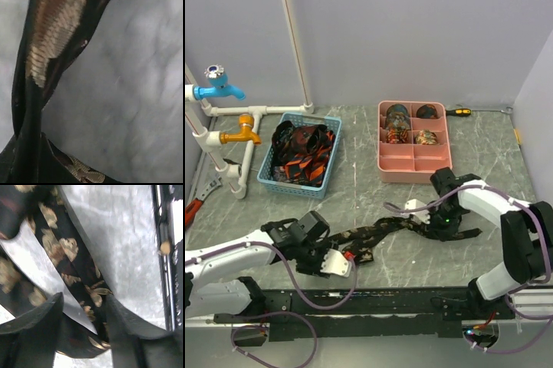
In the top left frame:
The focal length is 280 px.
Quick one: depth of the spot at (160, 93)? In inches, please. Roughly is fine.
5 in, roughly.

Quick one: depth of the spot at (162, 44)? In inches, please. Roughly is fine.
5 in, roughly.

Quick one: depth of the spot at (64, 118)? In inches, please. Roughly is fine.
6 in, roughly.

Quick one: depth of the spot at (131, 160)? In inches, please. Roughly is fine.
7 in, roughly.

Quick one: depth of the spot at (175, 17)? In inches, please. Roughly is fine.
5 in, roughly.

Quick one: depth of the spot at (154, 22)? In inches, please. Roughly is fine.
5 in, roughly.

